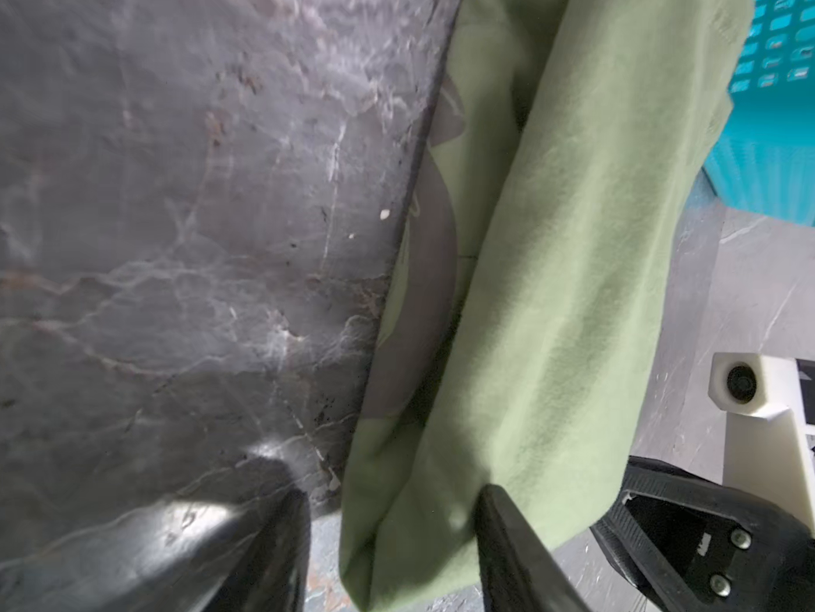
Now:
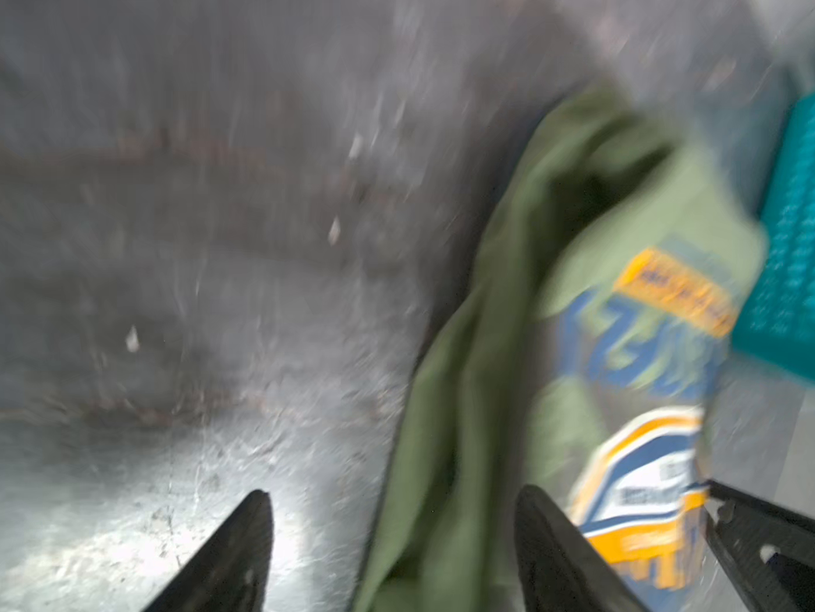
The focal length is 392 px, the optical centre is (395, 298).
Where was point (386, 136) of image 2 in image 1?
out of view
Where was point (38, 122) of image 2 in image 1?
out of view
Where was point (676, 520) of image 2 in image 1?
moved
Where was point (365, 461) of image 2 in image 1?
[249, 90]
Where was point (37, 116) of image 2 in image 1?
out of view
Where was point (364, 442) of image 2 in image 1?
[241, 45]
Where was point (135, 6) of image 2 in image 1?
out of view
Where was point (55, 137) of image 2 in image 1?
out of view
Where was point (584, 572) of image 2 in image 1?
on the gripper
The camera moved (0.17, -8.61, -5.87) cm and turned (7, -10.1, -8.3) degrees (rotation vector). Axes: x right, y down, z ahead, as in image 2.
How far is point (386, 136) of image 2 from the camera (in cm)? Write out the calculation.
In image 1: out of view, so can't triangulate
Depth by eye ≈ 12.8 cm
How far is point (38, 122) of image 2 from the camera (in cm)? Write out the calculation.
In image 1: out of view, so can't triangulate
Depth by eye ≈ 8.3 cm
